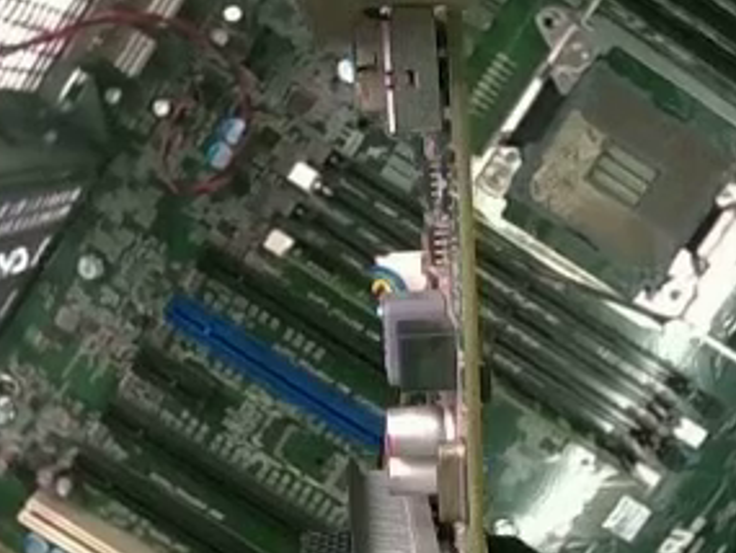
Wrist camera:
Operator: So how far away from us is the surface at (429, 71) in this picture?
Robot: About 121 millimeters.
Operator: How far off is the surface at (603, 471) from whoever took this picture?
Robot: About 344 millimeters.
Operator: Need to know if the surface at (50, 1) is further from the camera than the square metal-framed processor socket near (615, 174).
Robot: No.
Operator: How far does the surface at (429, 71) sit from the square metal-framed processor socket near (615, 174)?
Robot: About 220 millimeters.
Operator: How far is the surface at (117, 226) located from the surface at (50, 1)?
Robot: About 93 millimeters.
Operator: Give the depth of the surface at (117, 226) relative to the camera.
Robot: About 335 millimeters.
